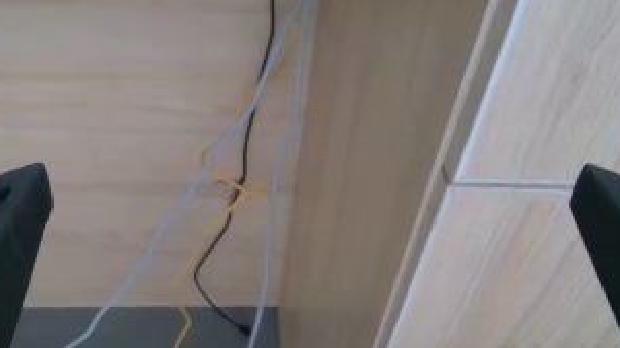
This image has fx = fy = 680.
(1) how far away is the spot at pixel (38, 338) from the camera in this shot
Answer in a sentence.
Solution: It's roughly 117.3 cm from the lens.
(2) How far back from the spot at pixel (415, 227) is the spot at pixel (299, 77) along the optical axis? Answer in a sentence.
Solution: Depth difference is 46.9 cm.
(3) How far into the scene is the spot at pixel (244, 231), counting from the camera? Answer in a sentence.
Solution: It's 111.7 cm away.
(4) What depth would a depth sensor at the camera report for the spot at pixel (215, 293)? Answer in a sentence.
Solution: The depth is 122.2 cm.
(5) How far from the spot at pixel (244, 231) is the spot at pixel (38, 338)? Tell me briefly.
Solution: 42.3 cm or so.
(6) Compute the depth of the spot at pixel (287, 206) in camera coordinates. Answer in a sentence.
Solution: It's roughly 108.0 cm from the lens.
